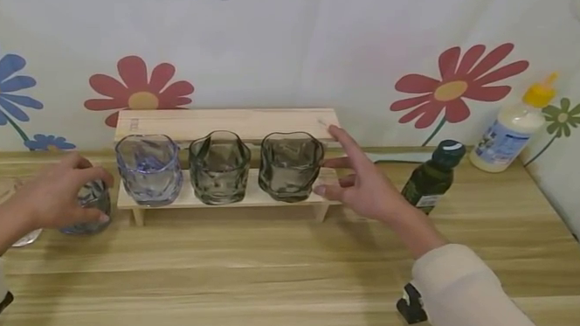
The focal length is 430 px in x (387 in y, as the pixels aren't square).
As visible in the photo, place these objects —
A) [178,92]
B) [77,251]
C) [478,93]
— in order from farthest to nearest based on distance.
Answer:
[478,93], [178,92], [77,251]

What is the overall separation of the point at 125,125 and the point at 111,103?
2.10 inches

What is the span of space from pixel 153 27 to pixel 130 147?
0.515ft

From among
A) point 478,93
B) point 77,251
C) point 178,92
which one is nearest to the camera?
point 77,251

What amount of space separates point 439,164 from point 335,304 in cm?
22.6

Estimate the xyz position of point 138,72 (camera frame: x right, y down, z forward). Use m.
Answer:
(-0.195, -0.130, 0.547)

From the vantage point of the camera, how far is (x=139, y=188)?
49.8cm

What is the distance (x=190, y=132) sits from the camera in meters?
0.556

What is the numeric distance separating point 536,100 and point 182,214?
513 mm

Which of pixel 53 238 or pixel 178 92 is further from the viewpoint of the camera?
pixel 178 92

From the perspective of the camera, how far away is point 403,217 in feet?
1.608

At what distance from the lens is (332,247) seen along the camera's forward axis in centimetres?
58.0

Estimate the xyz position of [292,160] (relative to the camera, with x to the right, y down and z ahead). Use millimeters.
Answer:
(2, -4, 586)

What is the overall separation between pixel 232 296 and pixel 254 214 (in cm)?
13.9

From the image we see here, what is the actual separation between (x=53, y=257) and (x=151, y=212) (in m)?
0.143

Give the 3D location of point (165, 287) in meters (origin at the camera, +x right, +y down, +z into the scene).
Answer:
(-0.151, 0.167, 0.494)

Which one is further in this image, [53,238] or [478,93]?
[478,93]

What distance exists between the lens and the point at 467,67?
62.3 cm

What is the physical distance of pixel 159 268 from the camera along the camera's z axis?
1.679 ft

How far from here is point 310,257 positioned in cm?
56.2

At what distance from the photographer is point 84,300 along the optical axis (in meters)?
0.463

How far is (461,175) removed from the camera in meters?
0.728
